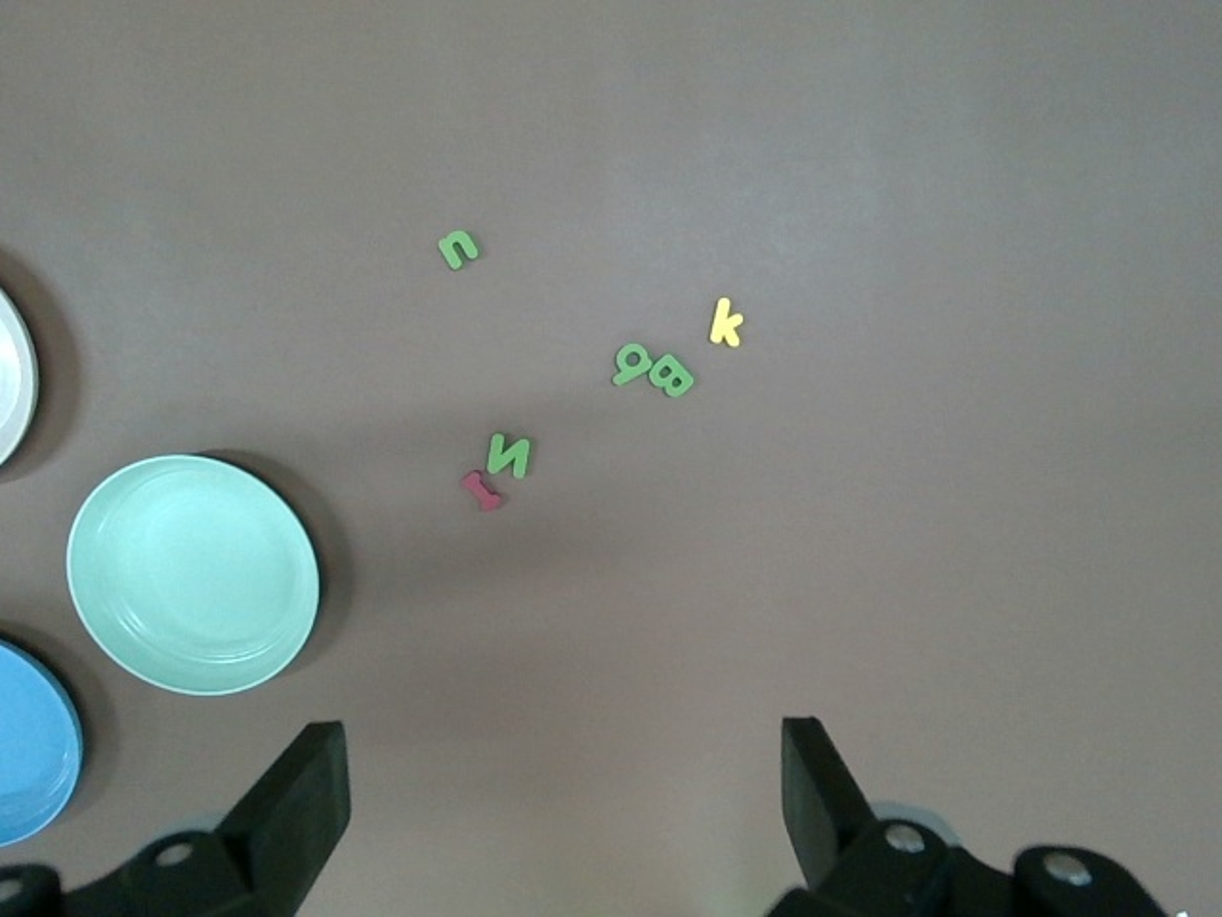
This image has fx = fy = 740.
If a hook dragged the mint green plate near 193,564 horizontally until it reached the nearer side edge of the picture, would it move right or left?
left

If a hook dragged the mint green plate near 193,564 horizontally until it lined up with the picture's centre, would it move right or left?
right

